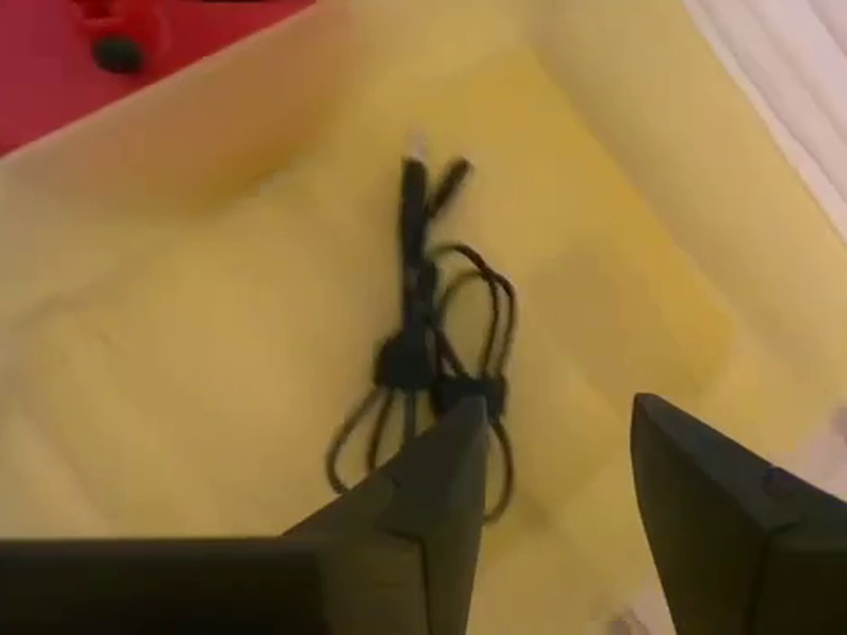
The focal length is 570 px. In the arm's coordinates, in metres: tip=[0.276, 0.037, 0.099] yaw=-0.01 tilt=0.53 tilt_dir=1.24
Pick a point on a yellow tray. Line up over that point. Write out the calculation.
Yellow tray: pixel (173, 240)
Spot straight below the gripper: (484, 409)
Error right in the picture ≈ -0.111 m
Error up in the picture ≈ 0.058 m
Picture right, in the arm's axes = (cos(yaw), sin(yaw)) = (cos(-0.01), sin(-0.01)) = (1.000, -0.010)
Picture up, in the arm's axes = (-sin(yaw), cos(yaw)) = (0.010, 1.000)
Move = error right * picture right + error up * picture up = -0.111 * (1.000, -0.010) + 0.058 * (0.010, 1.000) = (-0.110, 0.059) m
Goal = tip + move = (0.276, 0.037) + (-0.110, 0.059) = (0.166, 0.096) m
Length of the move = sqrt((-0.110)^2 + 0.059^2) = 0.125 m
Lined up before the move (within 0.02 m)? 0.125 >= 0.02, so no
